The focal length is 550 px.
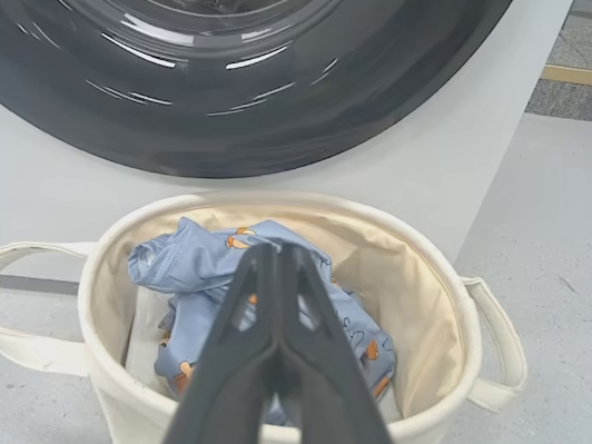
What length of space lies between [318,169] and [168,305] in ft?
0.667

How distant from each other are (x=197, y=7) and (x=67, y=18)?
0.111 meters

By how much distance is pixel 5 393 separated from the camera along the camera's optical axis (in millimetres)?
593

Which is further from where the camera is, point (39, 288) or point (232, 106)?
point (39, 288)

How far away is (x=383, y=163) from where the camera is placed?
55.8 centimetres

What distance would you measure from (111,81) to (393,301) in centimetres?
34.5

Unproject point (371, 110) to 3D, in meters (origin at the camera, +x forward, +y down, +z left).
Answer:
(0.477, -0.097, -0.066)

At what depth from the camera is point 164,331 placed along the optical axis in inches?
19.69

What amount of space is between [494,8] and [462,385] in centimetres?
28.7

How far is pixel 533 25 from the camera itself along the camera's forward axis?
46.4 centimetres

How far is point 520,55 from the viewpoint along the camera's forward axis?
48.3cm

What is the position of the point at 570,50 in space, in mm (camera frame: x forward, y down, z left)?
(1331, -420, -673)

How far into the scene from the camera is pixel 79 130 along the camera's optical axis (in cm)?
49.7

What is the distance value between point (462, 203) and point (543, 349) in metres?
0.298

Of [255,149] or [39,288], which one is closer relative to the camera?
[255,149]

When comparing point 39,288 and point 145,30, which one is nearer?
point 145,30

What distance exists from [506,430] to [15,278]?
643mm

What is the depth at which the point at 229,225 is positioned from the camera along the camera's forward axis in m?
0.565

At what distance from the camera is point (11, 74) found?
463 mm

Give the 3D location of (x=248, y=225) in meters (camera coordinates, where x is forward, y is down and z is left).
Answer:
(0.569, 0.004, 0.049)

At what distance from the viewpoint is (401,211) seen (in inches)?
23.74
